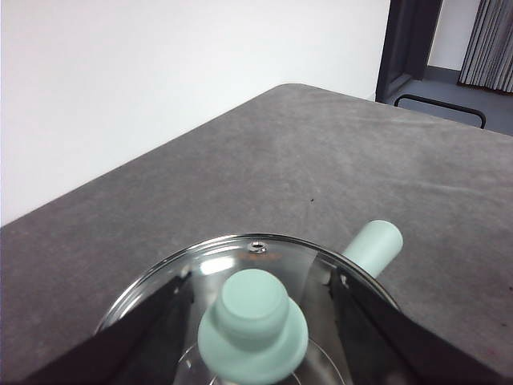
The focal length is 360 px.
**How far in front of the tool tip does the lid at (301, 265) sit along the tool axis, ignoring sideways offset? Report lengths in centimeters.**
9.6 cm.

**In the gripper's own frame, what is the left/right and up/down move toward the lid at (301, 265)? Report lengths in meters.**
Move the gripper 0.024 m right and 0.053 m down.

